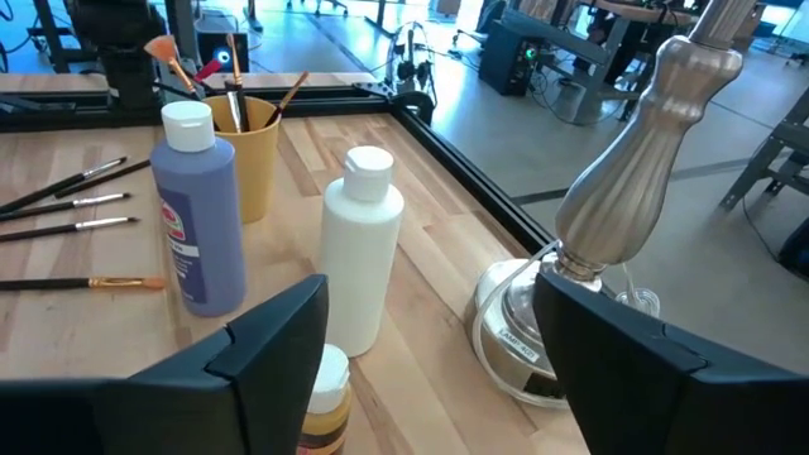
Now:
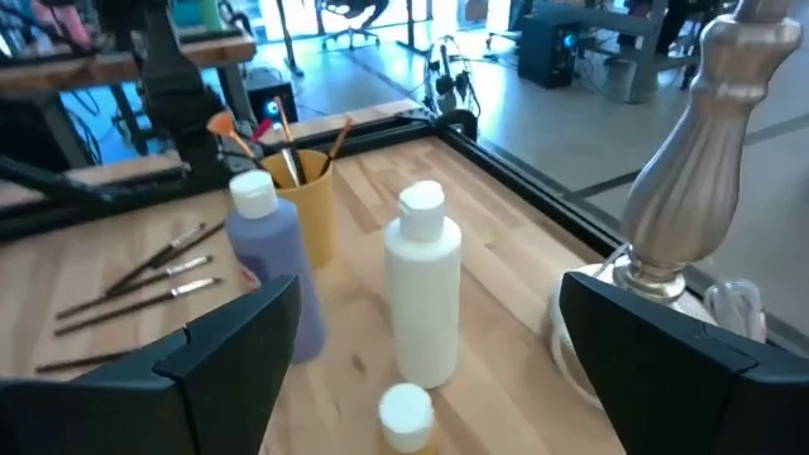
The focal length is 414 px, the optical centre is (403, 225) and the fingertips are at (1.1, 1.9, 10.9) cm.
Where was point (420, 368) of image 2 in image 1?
[343, 333]
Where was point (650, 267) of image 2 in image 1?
[574, 265]
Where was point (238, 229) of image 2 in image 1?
[165, 162]
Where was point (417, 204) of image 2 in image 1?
[365, 164]
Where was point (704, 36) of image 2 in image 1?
[661, 52]
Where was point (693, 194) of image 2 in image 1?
[625, 198]
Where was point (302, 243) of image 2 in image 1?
[236, 192]
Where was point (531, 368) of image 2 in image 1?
[449, 349]
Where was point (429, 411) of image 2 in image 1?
[346, 373]
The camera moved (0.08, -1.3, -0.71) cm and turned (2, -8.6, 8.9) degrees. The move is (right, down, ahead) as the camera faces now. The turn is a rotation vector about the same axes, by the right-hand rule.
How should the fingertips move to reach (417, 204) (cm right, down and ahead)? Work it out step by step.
Match in image 1: (365, 164)
Lens distortion: small
With the camera's turn undone = (365, 164) rotated by (-2, 8.6, -8.9) degrees = (419, 181)
Disparity in y = 181 − 204 = -23 px
Pixels from centre = 181 − 225 = -44 px
Depth = (focal length × move down − pixels from centre × move ahead) ÷ disparity = (414 × (-1.3) − (-44) × (-0.71)) ÷ (-23) = (-538.2 − 31.24) ÷ (-23) = -569.44 ÷ (-23) = 24.8 cm
Right of the camera = (x − centre x) × depth ÷ focal length = (417 − 403) × 24.8 ÷ 414 = 0.8 cm
Down from the camera = (y − centre y) × depth ÷ focal length = (204 − 225) × 24.8 ÷ 414 = -1.3 cm
Offset = (right, down, depth) − fingertips = (0.8, -1.3, 24.8) − (1.1, 1.9, 10.9) = (-0.3, -3.2, 13.9) cm
Would the fingertips close on that exact spot? no
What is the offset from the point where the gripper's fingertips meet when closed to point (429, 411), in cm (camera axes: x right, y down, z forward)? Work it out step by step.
Match in image 1: (346, 373)
Lens distortion: small
With the camera's turn undone = (346, 373) rotated by (-2, 8.6, -8.9) degrees = (433, 391)
Disparity in y = 391 − 411 = -20 px
Pixels from centre = 391 − 225 = 166 px
Depth = (focal length × move down − pixels from centre × move ahead) ÷ disparity = (414 × (-1.3) − 166 × (-0.71)) ÷ (-20) = (-538.2 − (-117.86)) ÷ (-20) = -420.34 ÷ (-20) = 21.0 cm
Right of the camera = (x − centre x) × depth ÷ focal length = (429 − 403) × 21.0 ÷ 414 = 1.3 cm
Down from the camera = (y − centre y) × depth ÷ focal length = (411 − 225) × 21.0 ÷ 414 = 9.4 cm
Offset = (right, down, depth) − fingertips = (1.3, 9.4, 21.0) − (1.1, 1.9, 10.9) = (0.2, 7.5, 10.1) cm
Would the fingertips close on that exact spot? no
